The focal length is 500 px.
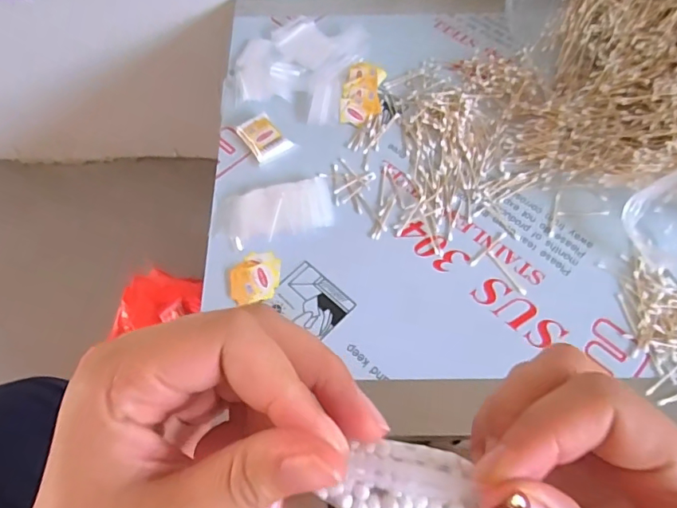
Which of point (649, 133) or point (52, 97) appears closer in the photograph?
point (649, 133)

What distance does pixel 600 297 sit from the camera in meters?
0.648

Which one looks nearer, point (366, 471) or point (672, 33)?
point (366, 471)

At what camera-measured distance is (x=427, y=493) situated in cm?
15.1

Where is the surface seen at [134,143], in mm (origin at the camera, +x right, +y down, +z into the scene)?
(-543, -292, 1313)

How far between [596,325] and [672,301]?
10.0 cm

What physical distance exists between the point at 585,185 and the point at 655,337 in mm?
231

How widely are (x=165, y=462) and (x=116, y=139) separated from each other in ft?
4.341

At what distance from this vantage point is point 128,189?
4.171 ft

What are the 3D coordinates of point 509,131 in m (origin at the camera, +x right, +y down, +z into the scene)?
(0.259, -0.186, 0.777)

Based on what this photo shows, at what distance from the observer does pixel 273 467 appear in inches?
5.11

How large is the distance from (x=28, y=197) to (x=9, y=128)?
0.229 m

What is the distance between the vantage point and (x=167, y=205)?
1269 millimetres

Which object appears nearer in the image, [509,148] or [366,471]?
[366,471]

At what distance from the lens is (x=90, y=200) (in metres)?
1.240

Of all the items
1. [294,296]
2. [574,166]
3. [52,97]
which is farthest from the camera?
[52,97]

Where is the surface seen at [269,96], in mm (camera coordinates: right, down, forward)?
(-112, -255, 808)

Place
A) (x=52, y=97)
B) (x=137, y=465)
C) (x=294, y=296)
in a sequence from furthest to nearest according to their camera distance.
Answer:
(x=52, y=97), (x=294, y=296), (x=137, y=465)

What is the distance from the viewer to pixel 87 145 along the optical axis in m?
1.314

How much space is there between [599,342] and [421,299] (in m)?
0.218

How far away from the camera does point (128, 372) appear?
0.456 feet

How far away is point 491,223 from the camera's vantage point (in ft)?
2.299

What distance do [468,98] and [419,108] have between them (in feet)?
0.244
